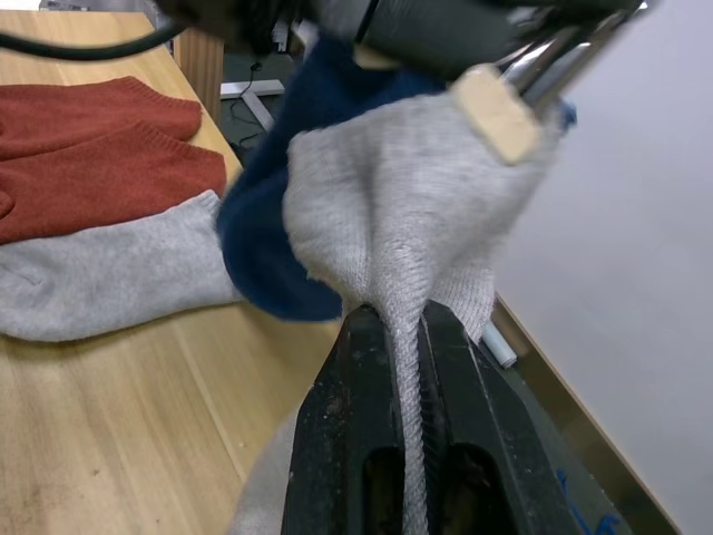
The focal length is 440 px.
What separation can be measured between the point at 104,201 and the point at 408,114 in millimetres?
298

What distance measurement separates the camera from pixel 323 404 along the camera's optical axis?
0.07m

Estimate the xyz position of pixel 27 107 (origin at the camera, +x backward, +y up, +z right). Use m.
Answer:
(-0.353, 0.128, -0.270)

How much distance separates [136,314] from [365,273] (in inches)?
9.46

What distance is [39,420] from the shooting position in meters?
0.23

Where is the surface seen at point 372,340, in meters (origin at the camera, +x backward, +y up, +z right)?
(-0.072, -0.013, 0.003)

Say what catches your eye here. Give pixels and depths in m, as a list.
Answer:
- light grey sock [401, 201]: 0.089 m
- clip [495, 113]: 0.089 m

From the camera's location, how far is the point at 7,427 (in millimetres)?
228

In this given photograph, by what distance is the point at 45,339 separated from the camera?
0.24 m

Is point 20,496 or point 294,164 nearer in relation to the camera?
point 294,164

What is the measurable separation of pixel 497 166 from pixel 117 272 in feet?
0.91

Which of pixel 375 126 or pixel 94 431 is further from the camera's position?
pixel 94 431

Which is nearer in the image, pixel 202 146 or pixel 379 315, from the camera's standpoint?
pixel 379 315

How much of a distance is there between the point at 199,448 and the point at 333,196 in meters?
0.21

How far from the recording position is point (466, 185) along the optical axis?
3.50 inches

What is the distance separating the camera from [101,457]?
0.762 ft

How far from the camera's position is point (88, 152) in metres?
0.34

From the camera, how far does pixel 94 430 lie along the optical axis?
23.9cm
